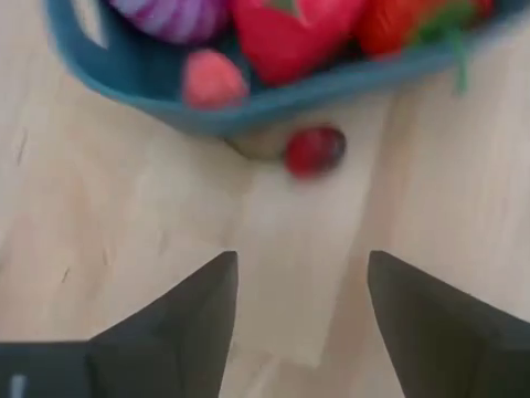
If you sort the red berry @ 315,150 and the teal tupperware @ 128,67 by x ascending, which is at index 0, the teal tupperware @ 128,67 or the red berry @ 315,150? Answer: the teal tupperware
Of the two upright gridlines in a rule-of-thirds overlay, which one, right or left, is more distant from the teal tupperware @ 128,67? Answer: right
